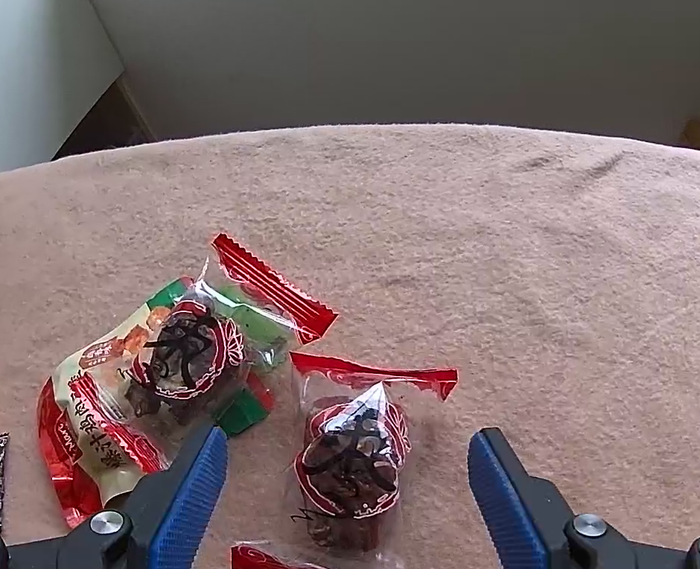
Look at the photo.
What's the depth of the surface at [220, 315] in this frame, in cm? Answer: 14.7 centimeters
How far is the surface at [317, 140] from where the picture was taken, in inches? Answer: 9.4 inches
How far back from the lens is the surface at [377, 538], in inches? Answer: 4.4 inches
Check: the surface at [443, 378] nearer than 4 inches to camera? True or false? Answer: False
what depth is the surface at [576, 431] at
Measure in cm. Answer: 13.5 centimeters
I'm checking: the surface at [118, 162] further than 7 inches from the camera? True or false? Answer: True
